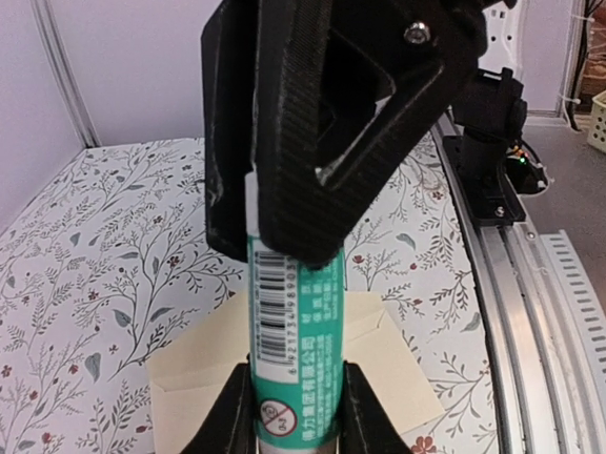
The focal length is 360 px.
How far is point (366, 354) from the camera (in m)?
0.271
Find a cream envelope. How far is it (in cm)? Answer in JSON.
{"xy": [189, 370], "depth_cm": 27.5}
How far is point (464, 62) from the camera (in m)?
0.088
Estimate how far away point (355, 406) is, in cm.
6.9
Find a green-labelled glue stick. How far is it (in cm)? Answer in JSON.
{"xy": [295, 301], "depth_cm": 7.2}
